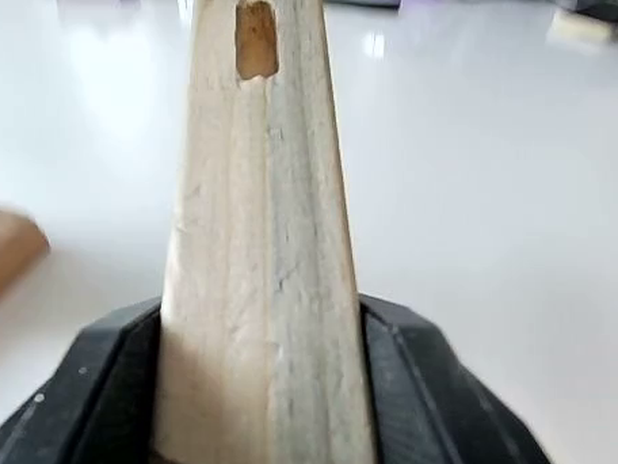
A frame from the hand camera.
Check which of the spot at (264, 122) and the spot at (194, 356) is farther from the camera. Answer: The spot at (264, 122)
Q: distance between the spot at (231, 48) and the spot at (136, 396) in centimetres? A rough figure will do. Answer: 9 cm
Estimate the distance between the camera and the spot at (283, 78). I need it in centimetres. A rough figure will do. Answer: 11 cm
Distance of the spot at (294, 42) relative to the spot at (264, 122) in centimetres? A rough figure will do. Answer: 3 cm
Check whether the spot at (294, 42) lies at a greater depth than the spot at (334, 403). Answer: Yes
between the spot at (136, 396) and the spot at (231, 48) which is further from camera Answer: The spot at (231, 48)
